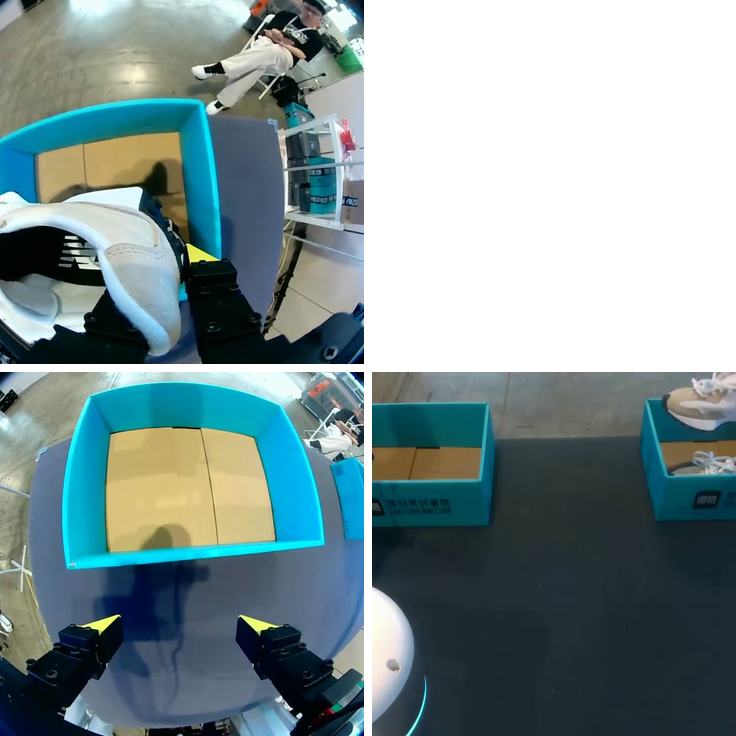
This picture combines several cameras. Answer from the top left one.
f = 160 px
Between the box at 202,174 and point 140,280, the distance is eight inches.
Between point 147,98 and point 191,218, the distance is forty-three inches.
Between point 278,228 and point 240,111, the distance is forty-seven inches.
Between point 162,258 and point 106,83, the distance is fifty-five inches.
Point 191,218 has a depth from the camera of thirteen inches.
